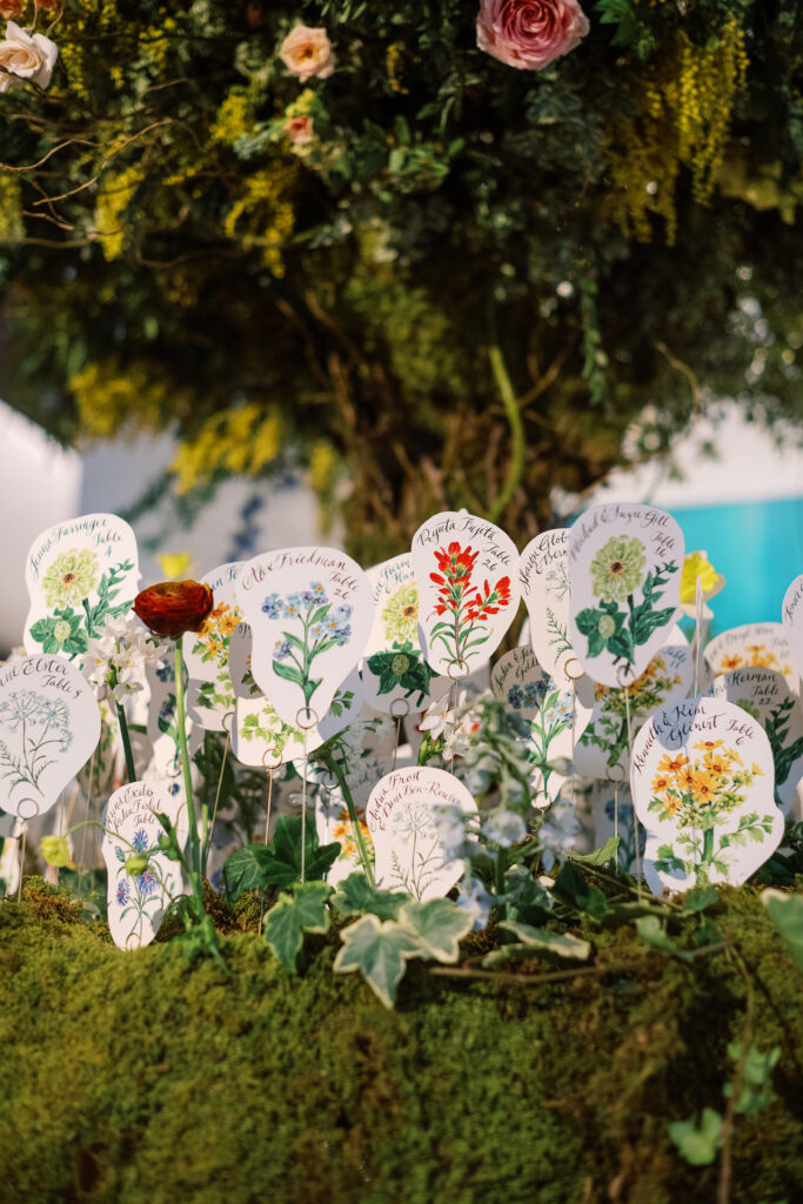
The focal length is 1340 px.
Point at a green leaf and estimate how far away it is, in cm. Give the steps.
Pixel: (377, 954)
Edge pixels: (356, 921), (395, 1001)
Size in pixels = √((395 − 356)² + (1001 − 921)²) = 89 px
True size ≈ 4.1 cm
Distance = focal length × true size / size in pixels = 1340 × 4.1 / 89 = 61.7 cm
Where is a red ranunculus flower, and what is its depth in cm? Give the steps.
Pixel: (173, 607)
Edge pixels: (135, 613), (213, 601)
Size in pixels = √((213 − 135)² + (613 − 601)²) = 79 px
True size ≈ 4.1 cm
Distance = focal length × true size / size in pixels = 1340 × 4.1 / 79 = 69.5 cm
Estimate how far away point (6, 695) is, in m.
0.72
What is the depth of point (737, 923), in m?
0.65
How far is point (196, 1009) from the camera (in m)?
0.63
